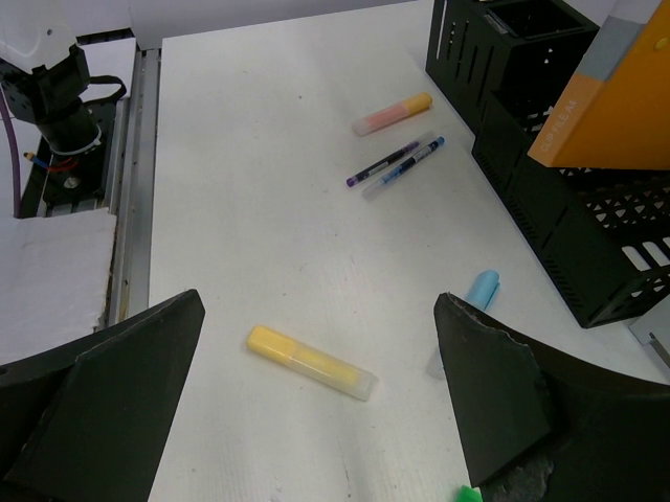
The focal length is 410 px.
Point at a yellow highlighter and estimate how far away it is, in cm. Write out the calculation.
Location: (312, 363)
Edge pixels: (248, 334), (372, 390)
Apparent size = sqrt((372 - 248)^2 + (390 - 334)^2) = 136 px
Physical size ≈ 11.8 cm
Distance from the camera = focal length * physical size / apparent size = 410 * 11.8 / 136 = 35.6 cm
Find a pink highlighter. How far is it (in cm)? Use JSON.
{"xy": [392, 115], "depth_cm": 54.7}
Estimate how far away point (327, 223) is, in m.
0.458
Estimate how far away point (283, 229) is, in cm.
45.5
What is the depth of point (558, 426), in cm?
7.0
